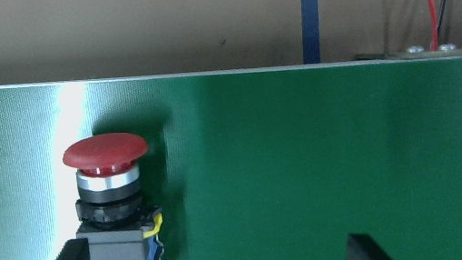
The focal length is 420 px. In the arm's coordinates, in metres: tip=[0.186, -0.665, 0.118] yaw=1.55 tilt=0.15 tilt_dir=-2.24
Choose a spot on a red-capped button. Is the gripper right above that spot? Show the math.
Red-capped button: pixel (106, 155)
Spot straight below the gripper: (220, 206)
Error right in the image ≈ -0.051 m
Error up in the image ≈ 0.031 m
Image right, in the arm's axes = (cos(yaw), sin(yaw)) = (cos(1.55), sin(1.55)) = (0.021, 1.000)
Image up, in the arm's axes = (-sin(yaw), cos(yaw)) = (-1.000, 0.021)
Move = error right · image right + error up · image up = -0.051 · (0.021, 1.000) + 0.031 · (-1.000, 0.021) = (-0.032, -0.050) m
Target = tip + move = (0.186, -0.665) + (-0.032, -0.050) = (0.154, -0.715) m
Distance to move = √((-0.032)² + (-0.050)²) = 0.059 m
Lined up (within 0.02 m)? 0.059 ≥ 0.02, so no
